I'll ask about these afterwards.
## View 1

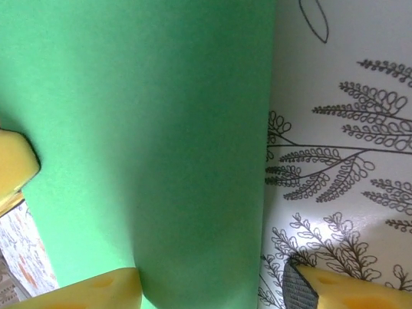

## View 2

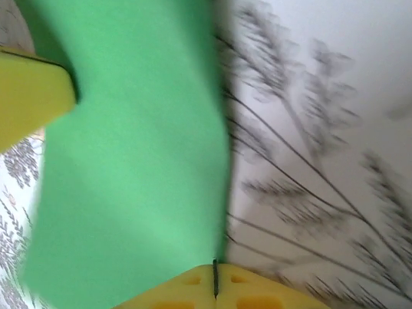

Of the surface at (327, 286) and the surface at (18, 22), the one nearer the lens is the surface at (327, 286).
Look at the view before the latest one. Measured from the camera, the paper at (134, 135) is 7.9 cm away.
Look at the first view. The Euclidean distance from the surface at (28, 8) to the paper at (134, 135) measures 4.5 cm.
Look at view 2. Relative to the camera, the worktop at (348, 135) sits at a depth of 5.9 cm.
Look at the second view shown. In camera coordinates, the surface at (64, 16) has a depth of 10.0 cm.
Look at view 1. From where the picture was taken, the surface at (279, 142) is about 7.8 cm away.
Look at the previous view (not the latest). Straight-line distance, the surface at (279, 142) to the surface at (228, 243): 3.2 cm.
